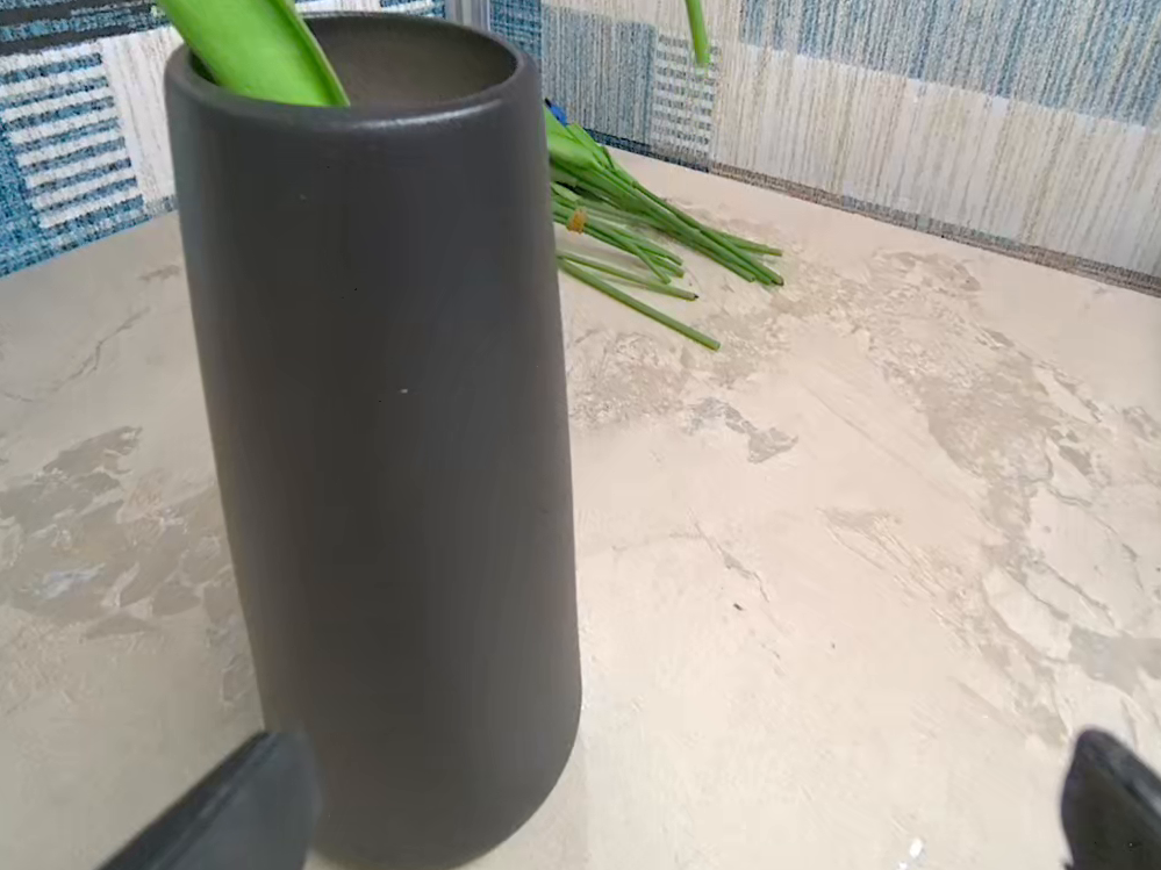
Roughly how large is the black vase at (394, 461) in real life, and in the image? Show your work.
True size ≈ 21.4 cm
Opposite edges: (343, 16), (441, 867)
Apparent size = √((441 - 343)² + (867 - 16)²) = 857 px
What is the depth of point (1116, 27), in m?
0.582
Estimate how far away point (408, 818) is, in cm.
20.9
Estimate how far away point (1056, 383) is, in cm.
48.3
